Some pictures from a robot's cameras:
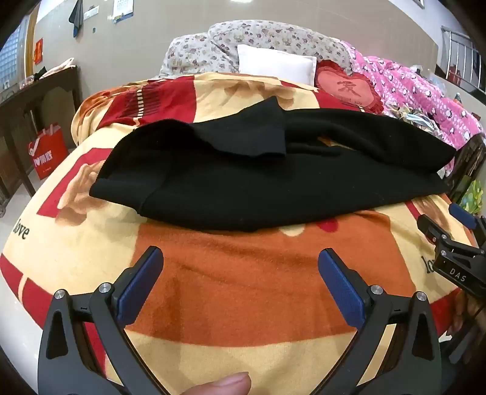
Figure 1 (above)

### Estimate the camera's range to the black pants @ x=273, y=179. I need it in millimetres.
183 millimeters

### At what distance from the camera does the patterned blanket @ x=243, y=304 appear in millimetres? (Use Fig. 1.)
109 millimeters

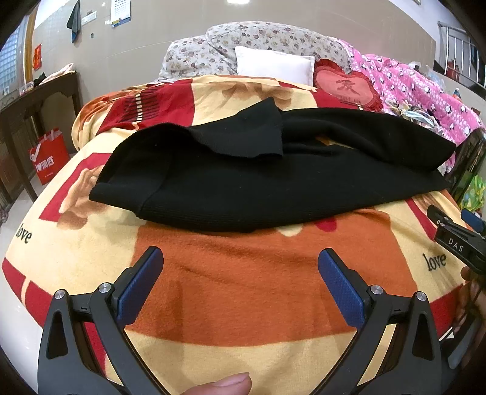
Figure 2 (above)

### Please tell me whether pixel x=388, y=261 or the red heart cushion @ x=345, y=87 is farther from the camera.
The red heart cushion @ x=345, y=87

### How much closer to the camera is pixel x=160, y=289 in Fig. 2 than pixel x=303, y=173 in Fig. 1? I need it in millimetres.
87 millimeters

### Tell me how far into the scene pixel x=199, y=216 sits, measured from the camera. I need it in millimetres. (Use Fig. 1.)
141 millimeters

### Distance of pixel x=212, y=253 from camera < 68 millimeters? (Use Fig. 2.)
No

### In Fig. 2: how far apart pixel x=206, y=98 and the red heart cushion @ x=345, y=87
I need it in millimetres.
803 millimeters

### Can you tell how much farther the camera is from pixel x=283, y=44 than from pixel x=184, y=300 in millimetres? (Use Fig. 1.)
621 millimeters

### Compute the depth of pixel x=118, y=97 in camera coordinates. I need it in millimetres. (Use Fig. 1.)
323 millimeters

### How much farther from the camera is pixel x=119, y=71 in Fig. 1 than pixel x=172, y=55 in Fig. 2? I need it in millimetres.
213 millimeters

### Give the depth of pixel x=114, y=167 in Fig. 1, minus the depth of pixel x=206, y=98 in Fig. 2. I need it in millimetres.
-192 millimeters

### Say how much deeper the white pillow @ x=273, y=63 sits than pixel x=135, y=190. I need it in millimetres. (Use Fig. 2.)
576 millimeters

